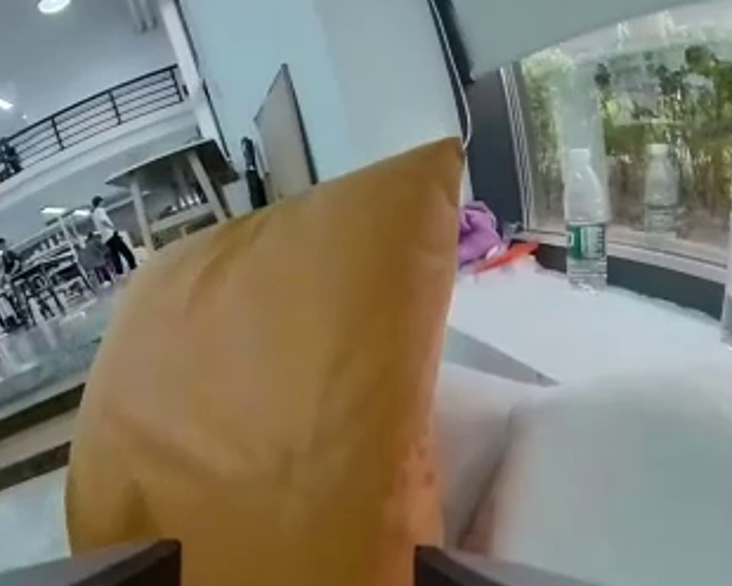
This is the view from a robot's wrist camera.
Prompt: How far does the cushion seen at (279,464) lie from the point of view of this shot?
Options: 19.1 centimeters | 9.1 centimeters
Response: 19.1 centimeters

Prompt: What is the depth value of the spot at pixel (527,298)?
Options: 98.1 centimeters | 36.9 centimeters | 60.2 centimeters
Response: 60.2 centimeters

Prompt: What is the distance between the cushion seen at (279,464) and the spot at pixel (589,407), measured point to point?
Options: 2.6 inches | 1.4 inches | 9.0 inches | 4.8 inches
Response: 9.0 inches

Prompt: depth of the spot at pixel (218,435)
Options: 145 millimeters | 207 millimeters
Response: 207 millimeters

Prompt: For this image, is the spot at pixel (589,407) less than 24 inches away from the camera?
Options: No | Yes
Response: Yes

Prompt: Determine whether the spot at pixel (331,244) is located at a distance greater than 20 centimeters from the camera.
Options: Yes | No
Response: Yes

